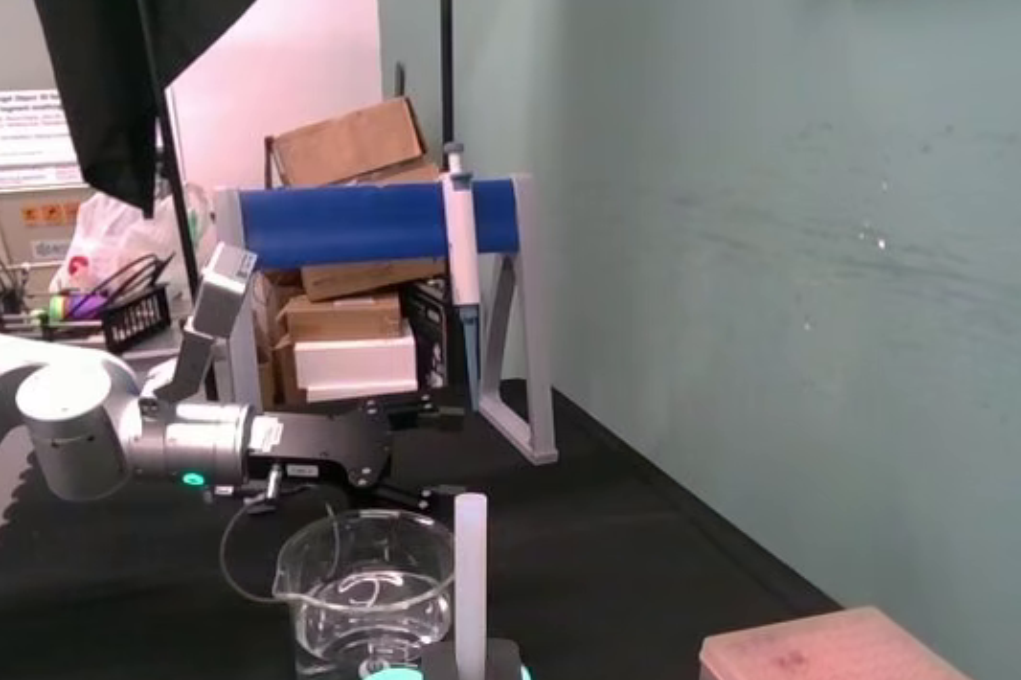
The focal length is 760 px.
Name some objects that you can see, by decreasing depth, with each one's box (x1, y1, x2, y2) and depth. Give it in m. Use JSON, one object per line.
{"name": "cardboard box", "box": [257, 352, 278, 410], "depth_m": 2.391}
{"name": "cardboard box", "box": [303, 259, 444, 303], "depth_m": 1.982}
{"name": "cardboard box", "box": [272, 337, 306, 406], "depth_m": 1.967}
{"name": "cardboard box", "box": [280, 293, 402, 343], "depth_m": 1.936}
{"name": "white box", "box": [295, 324, 416, 389], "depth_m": 1.912}
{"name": "cardboard box", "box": [349, 157, 441, 184], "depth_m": 1.912}
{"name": "white box", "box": [305, 379, 418, 404], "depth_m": 1.896}
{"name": "cardboard box", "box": [270, 98, 425, 186], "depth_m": 1.886}
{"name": "white plastic bag", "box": [50, 184, 213, 301], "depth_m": 1.487}
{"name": "black plastic basket", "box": [102, 283, 170, 354], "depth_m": 1.423}

